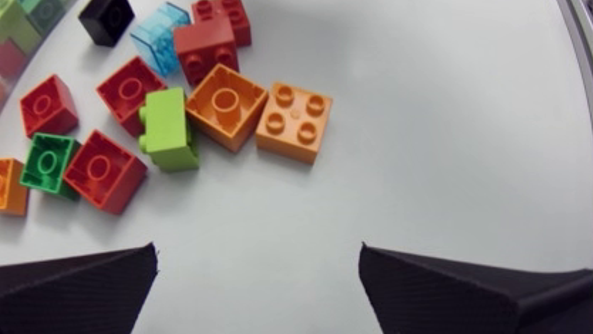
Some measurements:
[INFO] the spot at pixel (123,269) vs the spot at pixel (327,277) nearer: The spot at pixel (123,269)
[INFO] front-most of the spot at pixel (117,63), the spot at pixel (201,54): The spot at pixel (201,54)
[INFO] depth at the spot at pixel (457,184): 175 mm
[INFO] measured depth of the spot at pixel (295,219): 161 mm
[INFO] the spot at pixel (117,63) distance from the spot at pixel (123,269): 161 mm
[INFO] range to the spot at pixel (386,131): 180 mm
